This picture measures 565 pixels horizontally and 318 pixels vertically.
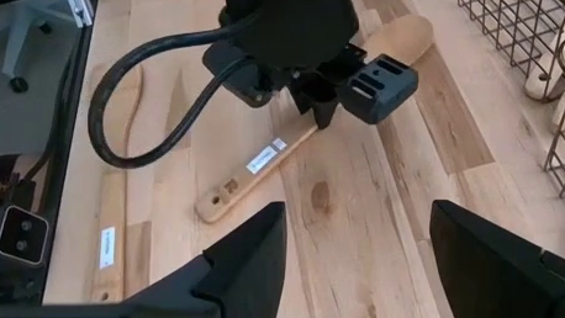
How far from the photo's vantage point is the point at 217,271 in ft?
0.23

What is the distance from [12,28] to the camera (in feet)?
6.61

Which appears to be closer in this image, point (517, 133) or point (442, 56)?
point (517, 133)

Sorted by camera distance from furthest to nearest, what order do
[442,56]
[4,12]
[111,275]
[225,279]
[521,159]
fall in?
[4,12] → [442,56] → [111,275] → [521,159] → [225,279]

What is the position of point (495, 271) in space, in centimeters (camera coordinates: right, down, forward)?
(3.9, 2.1, 7.0)

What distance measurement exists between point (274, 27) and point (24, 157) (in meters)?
0.33

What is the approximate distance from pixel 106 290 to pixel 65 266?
5.0 centimetres

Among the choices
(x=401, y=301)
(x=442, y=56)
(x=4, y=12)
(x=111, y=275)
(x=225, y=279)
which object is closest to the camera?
(x=225, y=279)

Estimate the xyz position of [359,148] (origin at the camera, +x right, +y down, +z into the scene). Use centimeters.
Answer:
(7.2, -1.0, 36.2)

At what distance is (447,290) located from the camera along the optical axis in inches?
3.61

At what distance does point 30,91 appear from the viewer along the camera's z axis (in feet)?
6.18

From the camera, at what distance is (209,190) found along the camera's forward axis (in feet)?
1.24

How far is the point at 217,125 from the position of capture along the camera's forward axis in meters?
0.42

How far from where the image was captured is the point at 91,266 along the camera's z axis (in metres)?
0.36

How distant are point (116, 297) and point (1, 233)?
0.331ft

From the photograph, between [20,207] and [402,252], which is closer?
[402,252]

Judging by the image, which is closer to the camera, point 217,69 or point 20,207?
point 217,69

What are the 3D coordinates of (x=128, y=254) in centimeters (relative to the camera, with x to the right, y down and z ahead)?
(-13.1, 8.2, 36.3)

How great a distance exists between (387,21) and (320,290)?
0.30 m

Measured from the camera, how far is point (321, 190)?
350 mm

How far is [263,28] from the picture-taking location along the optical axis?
219mm

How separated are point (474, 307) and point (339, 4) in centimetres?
17.1

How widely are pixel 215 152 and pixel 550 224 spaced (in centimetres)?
29.8
